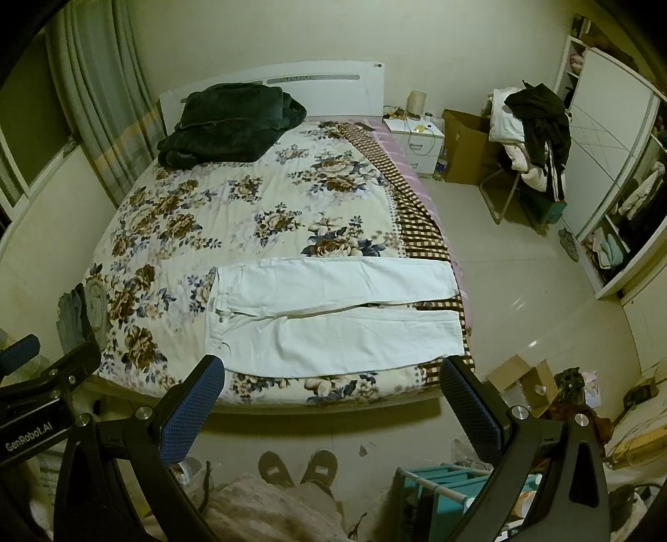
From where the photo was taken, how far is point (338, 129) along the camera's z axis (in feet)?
4.825

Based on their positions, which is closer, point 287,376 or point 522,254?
point 287,376

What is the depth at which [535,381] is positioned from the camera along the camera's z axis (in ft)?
2.992

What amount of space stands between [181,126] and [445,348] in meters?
1.785

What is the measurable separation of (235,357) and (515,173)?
2.121 metres

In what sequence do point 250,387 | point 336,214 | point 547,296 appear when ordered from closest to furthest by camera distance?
point 250,387, point 336,214, point 547,296

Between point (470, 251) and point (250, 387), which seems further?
point (470, 251)

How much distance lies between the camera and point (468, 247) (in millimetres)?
1589

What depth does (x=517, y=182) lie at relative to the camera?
1.368 m

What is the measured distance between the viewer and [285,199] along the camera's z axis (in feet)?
3.484

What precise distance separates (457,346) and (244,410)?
0.718m

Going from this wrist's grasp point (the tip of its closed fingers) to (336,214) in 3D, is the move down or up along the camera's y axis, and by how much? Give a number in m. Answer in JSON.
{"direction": "up", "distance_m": 0.312}

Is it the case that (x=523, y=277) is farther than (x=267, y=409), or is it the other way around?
(x=523, y=277)

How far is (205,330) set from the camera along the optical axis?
0.751 metres

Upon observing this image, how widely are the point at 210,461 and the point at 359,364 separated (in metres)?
0.882

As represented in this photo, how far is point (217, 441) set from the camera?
924 millimetres

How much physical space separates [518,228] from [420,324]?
5.683 ft

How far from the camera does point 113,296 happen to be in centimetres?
78.4

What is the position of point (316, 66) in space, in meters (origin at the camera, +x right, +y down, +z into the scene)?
(-0.113, -1.542, 1.335)

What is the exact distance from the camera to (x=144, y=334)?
0.728m

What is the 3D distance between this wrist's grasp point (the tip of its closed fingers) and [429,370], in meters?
0.691

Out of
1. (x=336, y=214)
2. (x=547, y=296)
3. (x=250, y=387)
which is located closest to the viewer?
(x=250, y=387)

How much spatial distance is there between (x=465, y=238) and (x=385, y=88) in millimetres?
1325

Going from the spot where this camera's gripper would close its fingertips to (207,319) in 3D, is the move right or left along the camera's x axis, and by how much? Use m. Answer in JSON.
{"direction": "left", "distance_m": 0.411}

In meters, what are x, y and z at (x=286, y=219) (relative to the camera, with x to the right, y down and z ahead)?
(-0.182, -0.257, 0.995)

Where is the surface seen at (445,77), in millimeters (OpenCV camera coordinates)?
(930, -1682, 1427)

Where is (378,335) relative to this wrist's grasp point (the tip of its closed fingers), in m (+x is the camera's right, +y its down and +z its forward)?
(0.138, 0.120, 0.625)
